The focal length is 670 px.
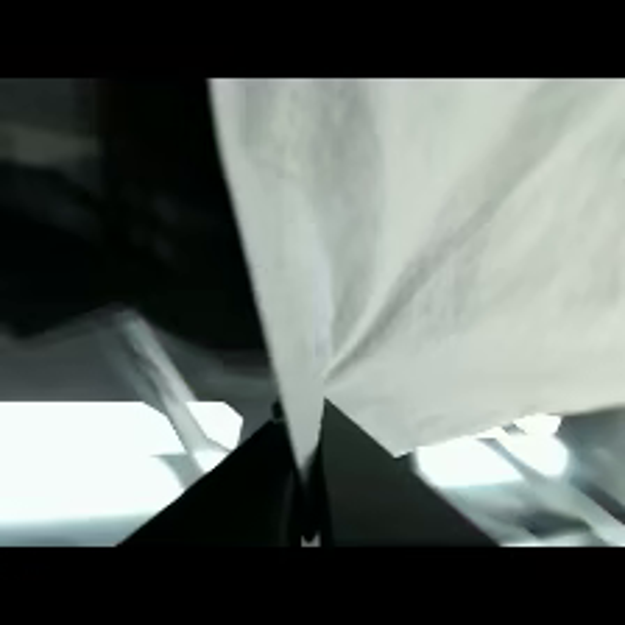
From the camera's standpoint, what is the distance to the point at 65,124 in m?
0.168

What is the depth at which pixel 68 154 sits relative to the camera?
0.554 feet

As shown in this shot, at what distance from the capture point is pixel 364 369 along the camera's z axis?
0.788 feet

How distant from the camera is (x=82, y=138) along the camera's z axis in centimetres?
16.8
